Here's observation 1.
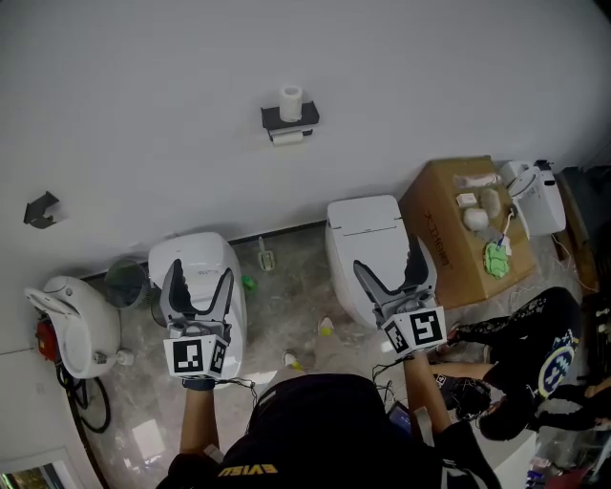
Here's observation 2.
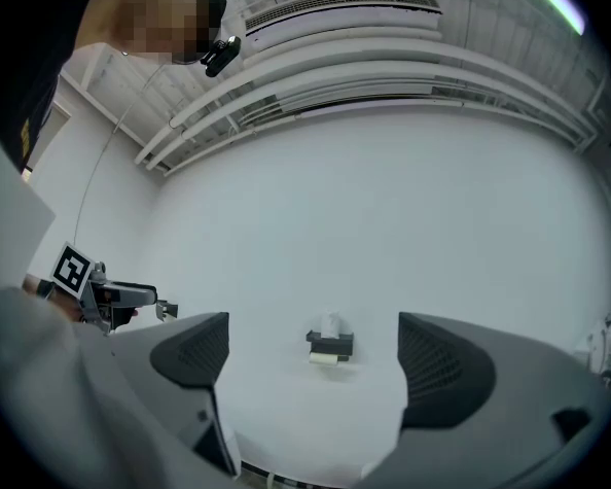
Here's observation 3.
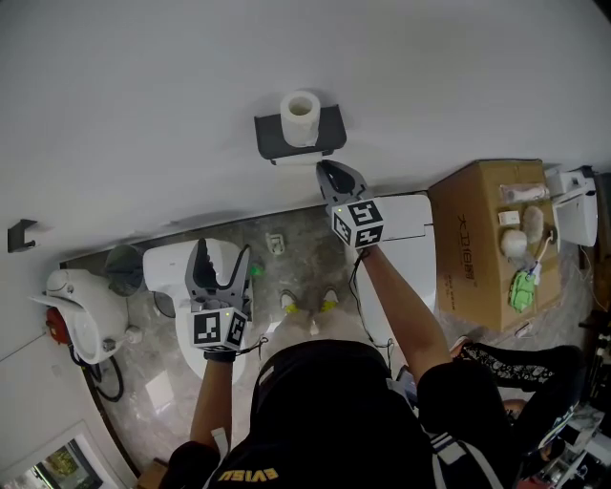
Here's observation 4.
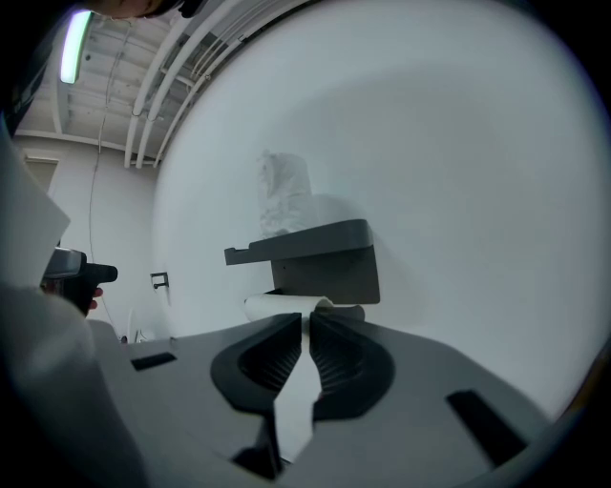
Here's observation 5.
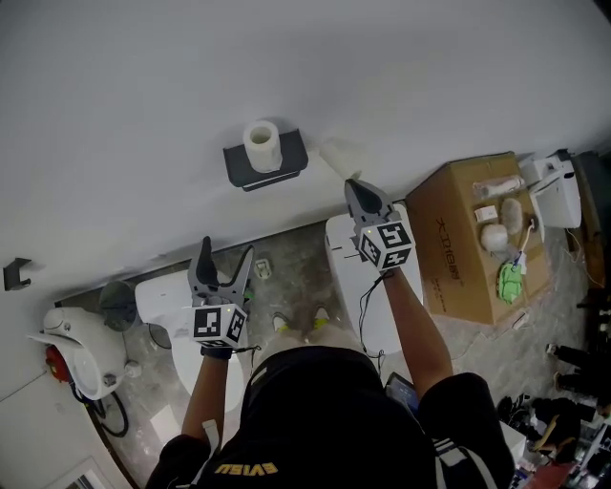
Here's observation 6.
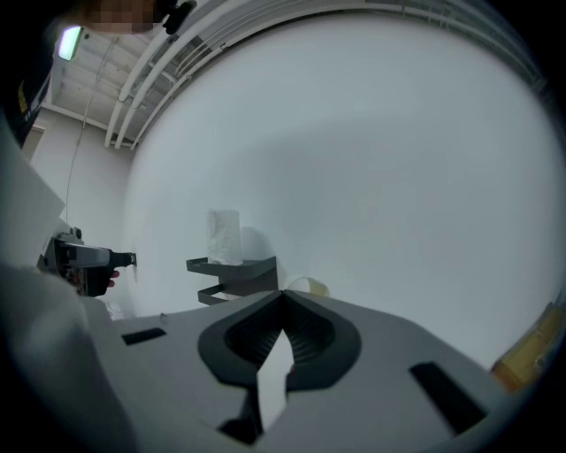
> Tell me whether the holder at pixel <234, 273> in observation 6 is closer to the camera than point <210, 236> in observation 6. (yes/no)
Yes
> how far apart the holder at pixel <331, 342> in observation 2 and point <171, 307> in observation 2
It comes to 1.061 m.
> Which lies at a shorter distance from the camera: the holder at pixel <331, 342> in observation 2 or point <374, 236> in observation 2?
That's the holder at pixel <331, 342> in observation 2.
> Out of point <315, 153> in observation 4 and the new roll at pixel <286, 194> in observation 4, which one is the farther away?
That would be point <315, 153> in observation 4.
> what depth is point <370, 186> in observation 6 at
I'd estimate 0.199 m.
